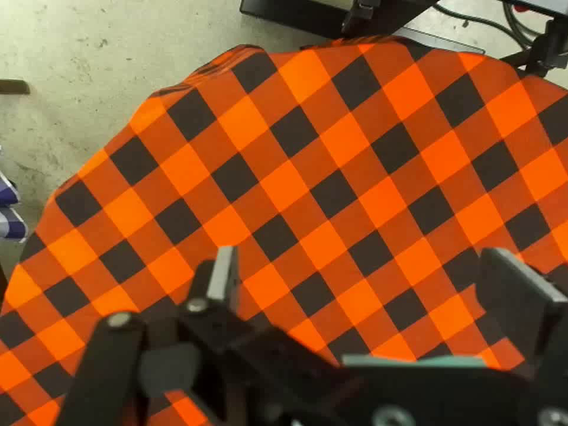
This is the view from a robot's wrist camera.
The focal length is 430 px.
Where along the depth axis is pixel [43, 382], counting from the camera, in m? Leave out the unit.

0.534

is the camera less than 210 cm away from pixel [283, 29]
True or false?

true

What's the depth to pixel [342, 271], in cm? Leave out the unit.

50.1

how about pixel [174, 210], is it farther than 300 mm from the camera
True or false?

true

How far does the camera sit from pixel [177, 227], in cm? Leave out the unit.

49.1

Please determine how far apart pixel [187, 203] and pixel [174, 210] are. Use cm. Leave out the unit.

1.7

